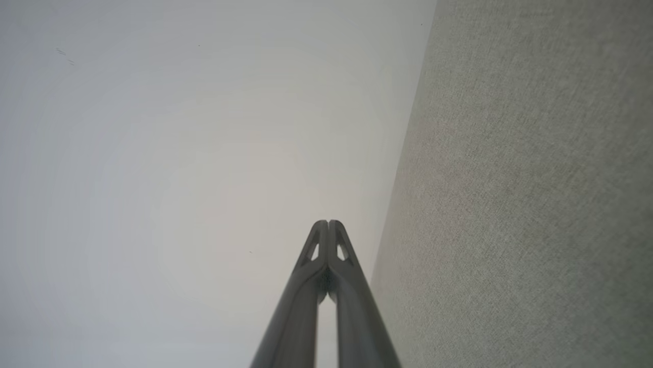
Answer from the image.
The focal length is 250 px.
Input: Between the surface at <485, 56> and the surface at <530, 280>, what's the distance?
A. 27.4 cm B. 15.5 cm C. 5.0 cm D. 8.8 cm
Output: B. 15.5 cm
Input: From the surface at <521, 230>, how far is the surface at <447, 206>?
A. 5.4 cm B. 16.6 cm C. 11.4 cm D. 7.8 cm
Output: D. 7.8 cm
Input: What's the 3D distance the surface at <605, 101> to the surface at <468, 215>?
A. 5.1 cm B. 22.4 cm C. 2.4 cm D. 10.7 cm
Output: D. 10.7 cm
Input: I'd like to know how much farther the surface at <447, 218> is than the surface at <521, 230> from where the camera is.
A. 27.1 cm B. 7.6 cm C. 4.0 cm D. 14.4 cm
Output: B. 7.6 cm
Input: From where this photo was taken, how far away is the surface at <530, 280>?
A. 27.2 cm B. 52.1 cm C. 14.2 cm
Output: C. 14.2 cm
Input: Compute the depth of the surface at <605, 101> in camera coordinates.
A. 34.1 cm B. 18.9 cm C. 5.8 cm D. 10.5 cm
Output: D. 10.5 cm
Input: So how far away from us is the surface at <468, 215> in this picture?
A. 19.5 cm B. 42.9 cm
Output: A. 19.5 cm
